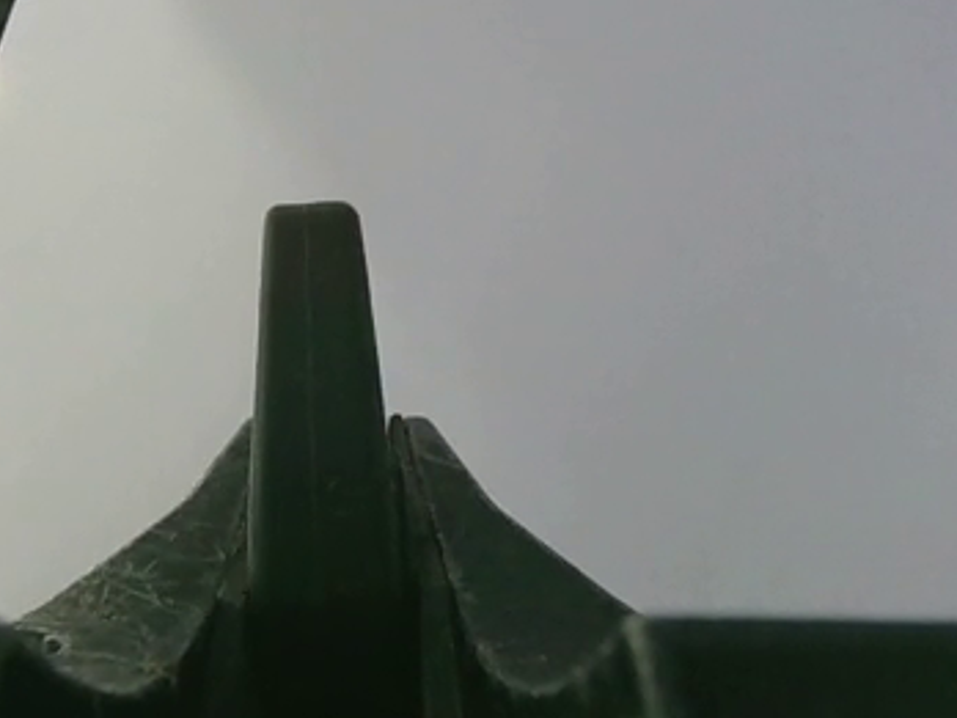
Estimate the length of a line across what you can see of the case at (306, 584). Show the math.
Real span ≈ 1.3 cm
Endpoints: (252, 587), (406, 580)
Span in the image = √((406 - 252)² + (587 - 580)²) = 154 px
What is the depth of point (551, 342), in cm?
78.9
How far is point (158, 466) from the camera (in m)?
0.81
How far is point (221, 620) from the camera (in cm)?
7.8
